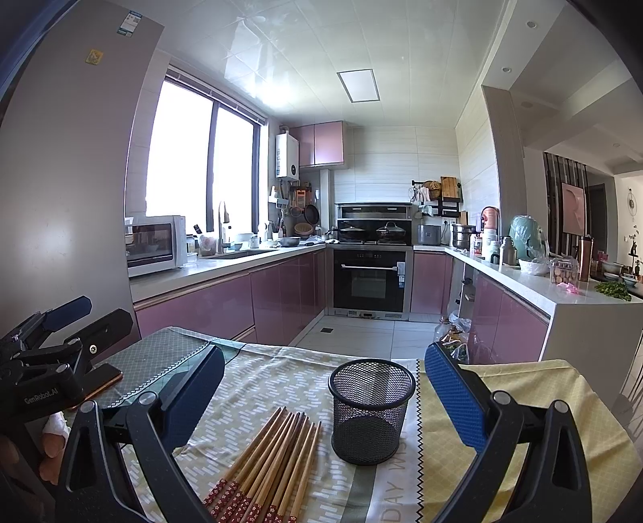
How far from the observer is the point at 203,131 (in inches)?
63.74

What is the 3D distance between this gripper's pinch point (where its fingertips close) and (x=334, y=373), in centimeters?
13.8

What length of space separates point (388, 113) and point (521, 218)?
1873mm

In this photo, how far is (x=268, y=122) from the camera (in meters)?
2.31

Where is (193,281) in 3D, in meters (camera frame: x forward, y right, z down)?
(0.909, -0.525, 0.013)

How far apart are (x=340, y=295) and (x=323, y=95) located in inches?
82.95

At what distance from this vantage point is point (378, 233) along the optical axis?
2.56 meters

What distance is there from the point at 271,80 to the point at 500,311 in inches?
92.34

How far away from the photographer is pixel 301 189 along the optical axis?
2.94m

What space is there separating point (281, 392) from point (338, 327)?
6.823 feet

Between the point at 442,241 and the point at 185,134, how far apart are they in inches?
104.63

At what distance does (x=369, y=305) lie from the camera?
258.6 centimetres

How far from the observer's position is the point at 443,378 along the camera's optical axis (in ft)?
0.29

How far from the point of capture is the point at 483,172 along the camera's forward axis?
168.5cm

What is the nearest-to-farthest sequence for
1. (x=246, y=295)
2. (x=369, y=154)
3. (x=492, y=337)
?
(x=492, y=337)
(x=246, y=295)
(x=369, y=154)

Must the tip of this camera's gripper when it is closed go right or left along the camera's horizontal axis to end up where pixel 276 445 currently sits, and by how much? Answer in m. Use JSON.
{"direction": "left", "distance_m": 0.056}

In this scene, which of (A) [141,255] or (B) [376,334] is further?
(B) [376,334]

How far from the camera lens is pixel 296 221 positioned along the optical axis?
3.01 metres

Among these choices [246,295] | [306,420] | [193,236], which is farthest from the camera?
[193,236]

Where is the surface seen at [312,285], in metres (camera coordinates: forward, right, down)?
(2.366, -0.096, 0.060)

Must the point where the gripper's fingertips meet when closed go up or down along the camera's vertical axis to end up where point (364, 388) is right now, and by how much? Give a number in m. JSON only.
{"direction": "down", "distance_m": 0.086}

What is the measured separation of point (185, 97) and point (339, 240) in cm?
211.2

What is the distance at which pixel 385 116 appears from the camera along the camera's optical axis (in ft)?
7.70

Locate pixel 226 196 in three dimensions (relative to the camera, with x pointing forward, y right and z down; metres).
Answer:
(2.092, -0.895, -0.762)

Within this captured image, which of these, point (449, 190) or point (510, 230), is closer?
point (510, 230)

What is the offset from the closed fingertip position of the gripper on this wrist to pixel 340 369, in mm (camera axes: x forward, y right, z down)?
(132, 19, 64)

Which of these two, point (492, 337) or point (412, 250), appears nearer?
point (492, 337)
